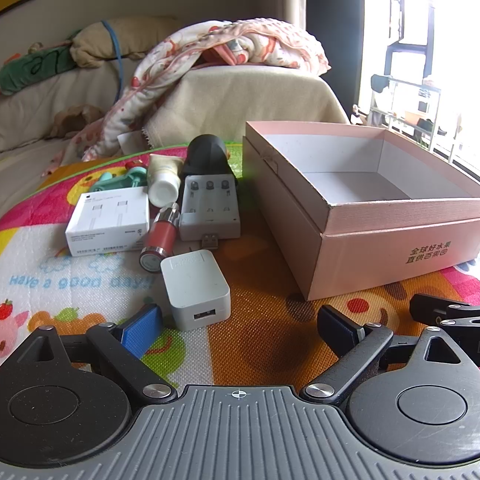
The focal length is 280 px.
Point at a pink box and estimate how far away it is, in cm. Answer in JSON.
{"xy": [359, 207], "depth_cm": 13.2}
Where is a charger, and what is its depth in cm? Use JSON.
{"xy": [196, 287], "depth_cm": 15.0}
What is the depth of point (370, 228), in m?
0.140
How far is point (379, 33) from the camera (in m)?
2.106
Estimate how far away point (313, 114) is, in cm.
43.2
